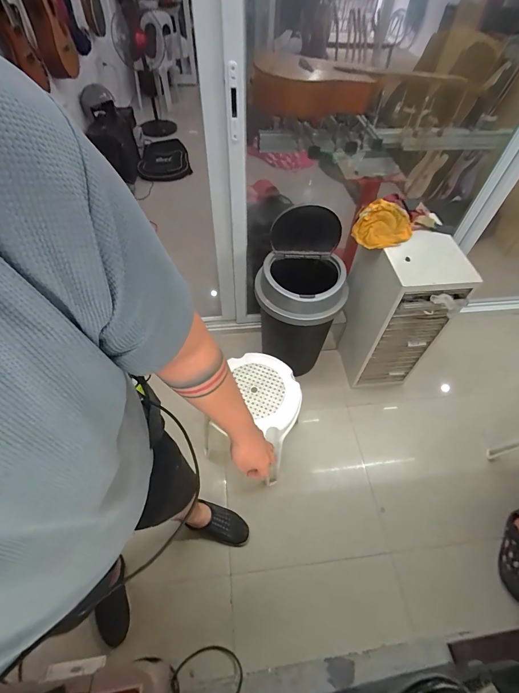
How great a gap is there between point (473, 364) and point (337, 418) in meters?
1.073

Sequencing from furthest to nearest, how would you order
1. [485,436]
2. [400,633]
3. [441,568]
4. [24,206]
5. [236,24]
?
1. [485,436]
2. [441,568]
3. [400,633]
4. [236,24]
5. [24,206]

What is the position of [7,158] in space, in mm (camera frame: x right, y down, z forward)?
(-106, -79, 134)

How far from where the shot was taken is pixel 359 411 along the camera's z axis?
153.1 cm

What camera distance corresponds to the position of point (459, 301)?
1.109 m

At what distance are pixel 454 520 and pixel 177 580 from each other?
43.53 inches

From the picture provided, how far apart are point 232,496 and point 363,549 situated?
0.546m

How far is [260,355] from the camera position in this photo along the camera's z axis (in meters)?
1.175

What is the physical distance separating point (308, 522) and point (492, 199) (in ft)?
5.278

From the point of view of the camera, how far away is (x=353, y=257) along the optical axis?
137.9 cm

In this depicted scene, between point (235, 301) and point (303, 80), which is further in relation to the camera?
point (235, 301)

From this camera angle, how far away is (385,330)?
4.079 ft

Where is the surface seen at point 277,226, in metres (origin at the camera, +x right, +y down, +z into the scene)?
(0.076, -0.509, 1.351)

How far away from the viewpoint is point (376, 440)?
1.454 metres

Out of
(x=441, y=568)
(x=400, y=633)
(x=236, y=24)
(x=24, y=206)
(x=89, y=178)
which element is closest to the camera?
(x=24, y=206)

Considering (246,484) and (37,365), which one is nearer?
(37,365)

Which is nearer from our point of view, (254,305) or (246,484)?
(246,484)

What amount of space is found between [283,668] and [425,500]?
2.580 ft

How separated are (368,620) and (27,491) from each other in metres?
1.323

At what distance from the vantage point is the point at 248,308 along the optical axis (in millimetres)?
1650

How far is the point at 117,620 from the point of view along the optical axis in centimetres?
107.3

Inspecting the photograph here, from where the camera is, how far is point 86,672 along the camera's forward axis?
0.748m

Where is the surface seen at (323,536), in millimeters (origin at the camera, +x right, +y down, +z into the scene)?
(254, 752, 1263)
